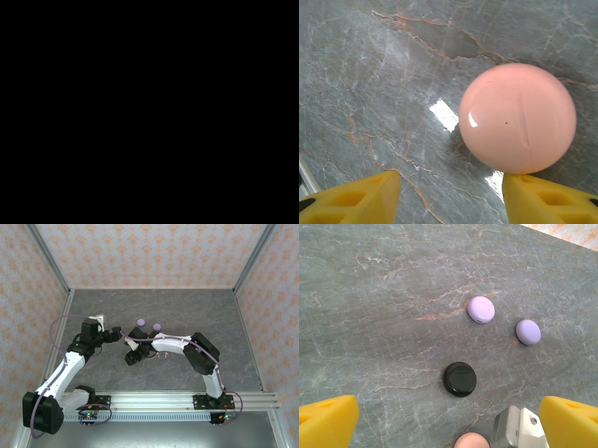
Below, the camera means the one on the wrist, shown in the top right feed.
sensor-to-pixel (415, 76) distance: 11.7 cm
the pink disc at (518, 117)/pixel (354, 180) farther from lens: pixel (354, 180)
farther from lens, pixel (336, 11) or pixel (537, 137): pixel (336, 11)
